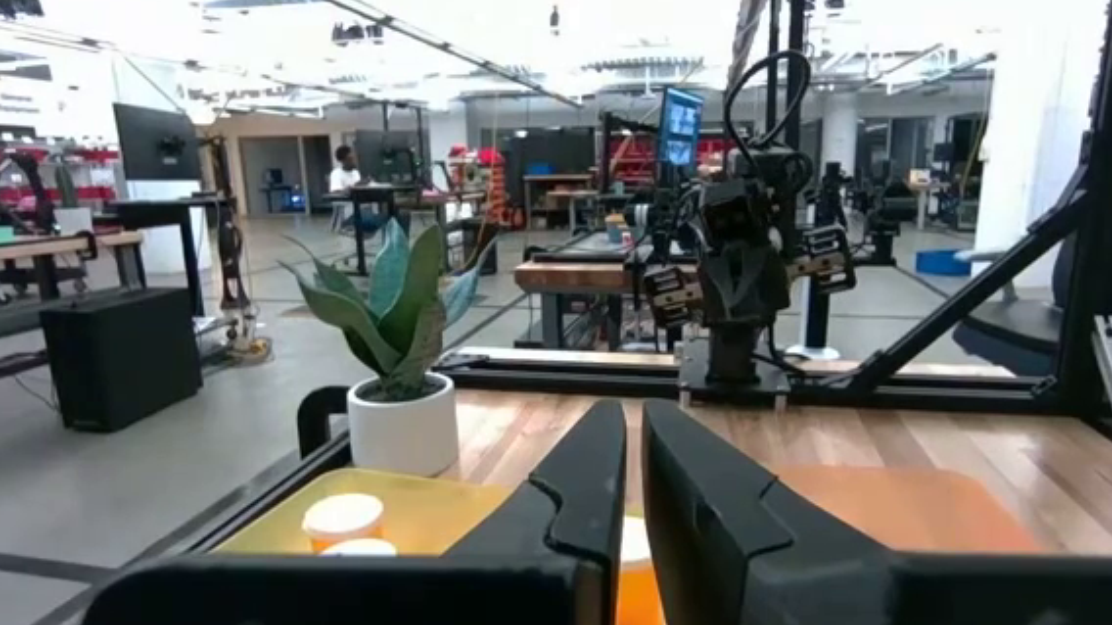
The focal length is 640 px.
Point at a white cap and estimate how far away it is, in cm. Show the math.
Location: (341, 518)
Opposite edges: (306, 517), (380, 517)
Size in the image = 380 - 306 = 74 px
Physical size: about 4.6 cm
Distance from the camera = focal length * physical size / size in the image = 640 * 4.6 / 74 = 39.8 cm
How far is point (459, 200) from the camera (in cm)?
538.0
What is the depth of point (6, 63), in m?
4.98
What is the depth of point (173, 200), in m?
3.72
